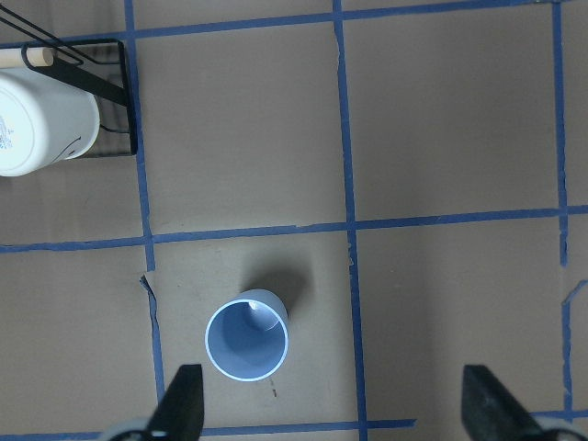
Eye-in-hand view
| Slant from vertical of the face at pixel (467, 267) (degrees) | 90 |
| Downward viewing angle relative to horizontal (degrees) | 86 |
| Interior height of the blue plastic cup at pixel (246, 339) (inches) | 4.1 |
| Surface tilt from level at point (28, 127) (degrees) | 19 |
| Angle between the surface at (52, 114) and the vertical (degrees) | 5 |
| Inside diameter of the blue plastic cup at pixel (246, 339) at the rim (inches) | 2.9 |
